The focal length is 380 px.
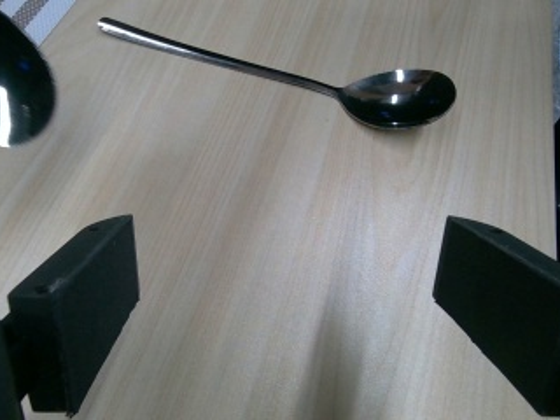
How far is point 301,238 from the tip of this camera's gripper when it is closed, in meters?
0.05

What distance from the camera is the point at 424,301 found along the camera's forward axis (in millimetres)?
155

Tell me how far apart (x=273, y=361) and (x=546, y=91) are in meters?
0.20

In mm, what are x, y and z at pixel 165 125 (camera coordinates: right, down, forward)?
(-55, -41, 179)

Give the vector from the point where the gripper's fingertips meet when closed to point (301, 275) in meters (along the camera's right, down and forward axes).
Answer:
(0.007, 0.019, 0.041)

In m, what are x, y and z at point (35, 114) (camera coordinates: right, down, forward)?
(-0.078, -0.031, 0.116)

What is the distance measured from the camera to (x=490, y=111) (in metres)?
0.20

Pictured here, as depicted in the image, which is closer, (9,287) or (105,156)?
(9,287)

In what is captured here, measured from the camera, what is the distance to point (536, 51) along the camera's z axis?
22.5cm

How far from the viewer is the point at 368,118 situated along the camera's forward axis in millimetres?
185

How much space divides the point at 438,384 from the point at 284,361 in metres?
0.06

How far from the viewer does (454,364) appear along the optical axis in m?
0.15

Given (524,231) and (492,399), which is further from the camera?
(524,231)

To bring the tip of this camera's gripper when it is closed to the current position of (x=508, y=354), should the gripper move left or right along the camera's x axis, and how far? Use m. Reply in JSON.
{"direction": "right", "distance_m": 0.043}

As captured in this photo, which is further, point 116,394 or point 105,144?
point 105,144

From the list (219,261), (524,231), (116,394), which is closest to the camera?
(116,394)

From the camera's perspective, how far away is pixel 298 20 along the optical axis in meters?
0.22

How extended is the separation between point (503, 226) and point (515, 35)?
0.13m

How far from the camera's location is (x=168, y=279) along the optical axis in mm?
148

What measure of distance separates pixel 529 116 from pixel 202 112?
168mm

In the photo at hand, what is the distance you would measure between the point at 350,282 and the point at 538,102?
147mm

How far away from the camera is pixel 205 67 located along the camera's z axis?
197 millimetres

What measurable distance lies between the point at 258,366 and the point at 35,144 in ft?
0.46

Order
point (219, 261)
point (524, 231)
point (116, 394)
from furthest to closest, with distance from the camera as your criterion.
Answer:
1. point (524, 231)
2. point (219, 261)
3. point (116, 394)

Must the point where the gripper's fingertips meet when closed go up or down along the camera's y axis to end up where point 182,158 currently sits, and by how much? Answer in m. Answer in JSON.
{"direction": "up", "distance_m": 0.031}

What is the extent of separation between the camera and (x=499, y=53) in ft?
0.73

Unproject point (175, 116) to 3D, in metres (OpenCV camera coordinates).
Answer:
(-0.051, -0.046, 0.182)
